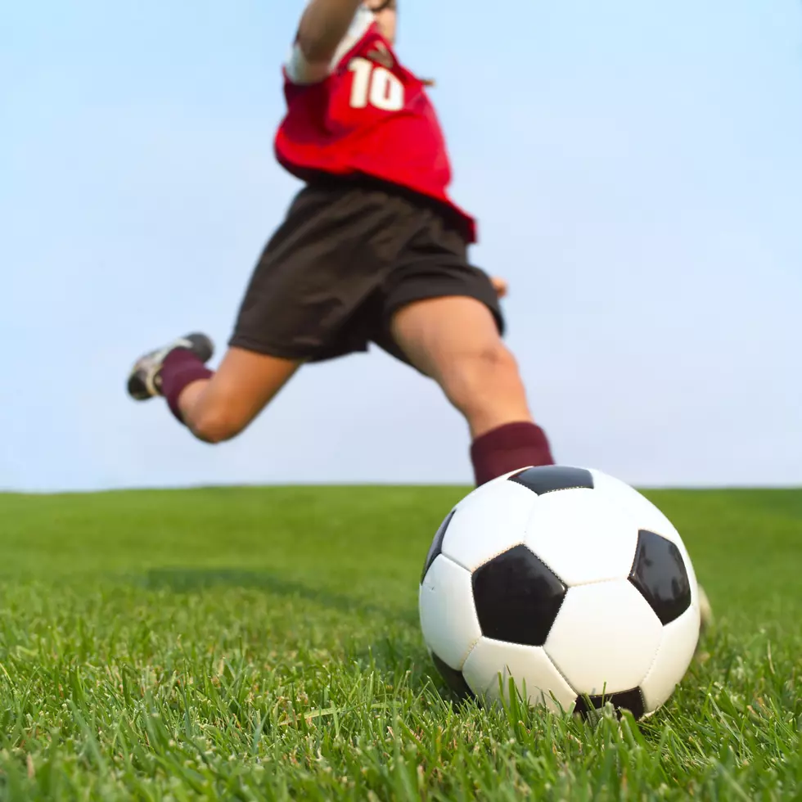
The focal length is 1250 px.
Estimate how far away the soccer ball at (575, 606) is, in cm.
90.1
